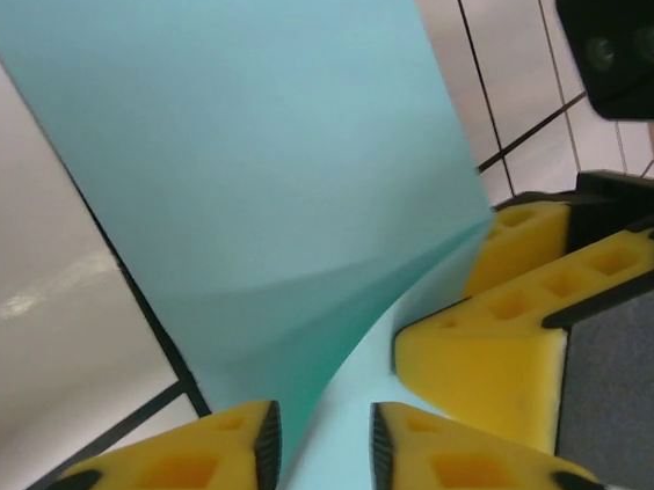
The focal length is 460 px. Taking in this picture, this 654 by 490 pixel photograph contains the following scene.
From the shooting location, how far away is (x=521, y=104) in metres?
0.266

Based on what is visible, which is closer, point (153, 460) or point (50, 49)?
point (153, 460)

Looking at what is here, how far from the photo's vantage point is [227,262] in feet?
0.428

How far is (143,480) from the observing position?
0.208 ft

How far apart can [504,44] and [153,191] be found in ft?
0.730

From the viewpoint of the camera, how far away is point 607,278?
10.0 centimetres

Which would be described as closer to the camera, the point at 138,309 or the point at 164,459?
the point at 164,459

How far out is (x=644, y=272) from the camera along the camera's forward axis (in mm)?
95

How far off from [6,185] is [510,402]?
119 mm

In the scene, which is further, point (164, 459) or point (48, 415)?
point (48, 415)

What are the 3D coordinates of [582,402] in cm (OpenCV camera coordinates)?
(5.4, 3.3, 9.6)

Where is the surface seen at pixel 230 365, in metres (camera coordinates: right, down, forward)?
(-0.028, 0.035, 0.130)

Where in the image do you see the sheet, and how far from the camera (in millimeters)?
(241, 148), 133 millimeters

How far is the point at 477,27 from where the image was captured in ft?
0.780

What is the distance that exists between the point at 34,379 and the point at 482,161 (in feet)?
0.687

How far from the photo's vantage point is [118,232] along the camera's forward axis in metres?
0.112

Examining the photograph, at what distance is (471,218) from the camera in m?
0.144

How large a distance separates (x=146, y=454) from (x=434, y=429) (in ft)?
0.151
